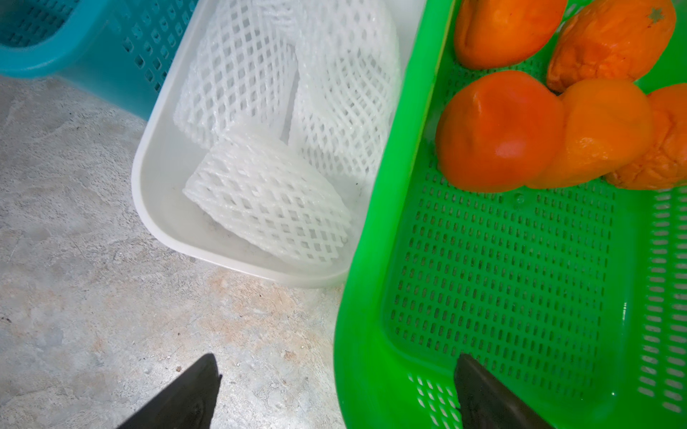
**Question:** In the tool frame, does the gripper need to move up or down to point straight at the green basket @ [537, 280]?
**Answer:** down

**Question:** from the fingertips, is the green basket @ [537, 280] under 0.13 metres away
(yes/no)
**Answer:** no

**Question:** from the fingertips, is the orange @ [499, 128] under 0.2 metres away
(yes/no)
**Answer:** yes

